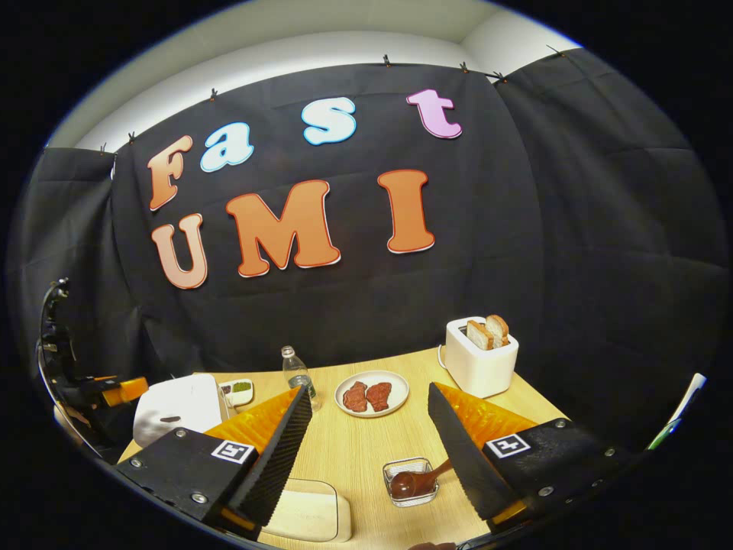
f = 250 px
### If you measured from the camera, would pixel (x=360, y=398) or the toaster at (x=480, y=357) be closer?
toaster at (x=480, y=357)

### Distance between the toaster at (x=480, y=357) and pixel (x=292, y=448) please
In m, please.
0.463

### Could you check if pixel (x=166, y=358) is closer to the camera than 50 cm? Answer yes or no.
no

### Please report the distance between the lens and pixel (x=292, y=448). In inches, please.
3.5

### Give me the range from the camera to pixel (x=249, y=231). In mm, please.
737

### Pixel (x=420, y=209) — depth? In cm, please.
76.5

